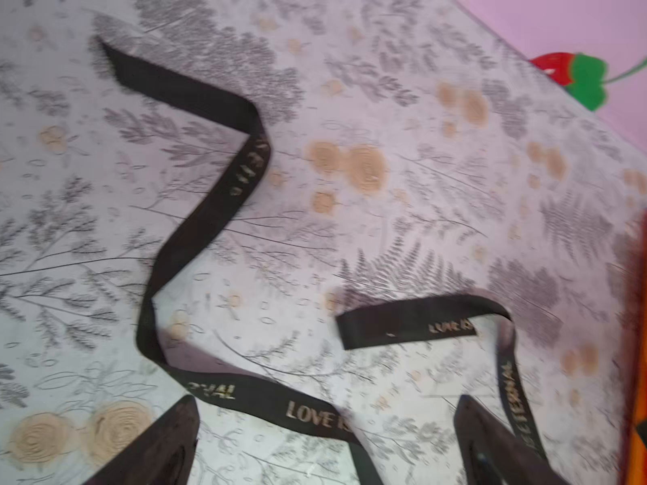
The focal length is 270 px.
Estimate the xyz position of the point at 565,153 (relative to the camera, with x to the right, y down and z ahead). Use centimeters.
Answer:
(33.5, -11.4, 37.4)

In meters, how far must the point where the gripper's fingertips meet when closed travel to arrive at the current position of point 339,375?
0.143

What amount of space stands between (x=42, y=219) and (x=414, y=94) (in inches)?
12.95

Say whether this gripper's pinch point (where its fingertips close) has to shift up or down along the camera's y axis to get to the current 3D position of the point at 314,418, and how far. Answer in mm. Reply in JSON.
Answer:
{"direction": "down", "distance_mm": 75}

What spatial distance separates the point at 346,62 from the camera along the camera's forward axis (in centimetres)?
27.1

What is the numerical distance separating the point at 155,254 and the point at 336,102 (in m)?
0.197

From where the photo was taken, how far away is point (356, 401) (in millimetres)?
226

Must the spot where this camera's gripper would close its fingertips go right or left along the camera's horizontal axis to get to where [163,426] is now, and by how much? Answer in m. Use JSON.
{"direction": "left", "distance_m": 0.046}

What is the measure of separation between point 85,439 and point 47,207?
139 mm

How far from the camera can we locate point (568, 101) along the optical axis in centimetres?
39.1

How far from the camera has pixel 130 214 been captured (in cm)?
19.3

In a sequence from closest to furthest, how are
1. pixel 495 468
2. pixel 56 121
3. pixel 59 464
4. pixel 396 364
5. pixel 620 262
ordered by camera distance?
pixel 495 468
pixel 59 464
pixel 56 121
pixel 396 364
pixel 620 262

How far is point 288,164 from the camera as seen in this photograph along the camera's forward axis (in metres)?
0.237

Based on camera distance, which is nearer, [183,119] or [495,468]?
[495,468]

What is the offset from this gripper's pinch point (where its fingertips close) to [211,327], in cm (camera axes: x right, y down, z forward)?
(-8.4, 0.4, 10.7)

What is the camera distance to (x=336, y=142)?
0.836 ft

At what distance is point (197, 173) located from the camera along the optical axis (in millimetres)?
212

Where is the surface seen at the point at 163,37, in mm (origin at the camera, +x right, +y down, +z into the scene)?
(-123, -146, 217)

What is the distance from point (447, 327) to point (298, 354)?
152mm

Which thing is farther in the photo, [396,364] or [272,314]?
[396,364]

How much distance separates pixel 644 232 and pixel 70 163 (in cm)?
71.4

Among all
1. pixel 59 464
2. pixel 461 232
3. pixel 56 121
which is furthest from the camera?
pixel 461 232

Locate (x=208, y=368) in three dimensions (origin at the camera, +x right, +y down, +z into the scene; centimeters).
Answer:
(-8.3, 8.6, 19.5)

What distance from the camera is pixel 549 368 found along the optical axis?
0.309 meters

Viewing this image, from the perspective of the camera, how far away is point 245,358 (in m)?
0.204

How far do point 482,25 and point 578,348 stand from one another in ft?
1.312
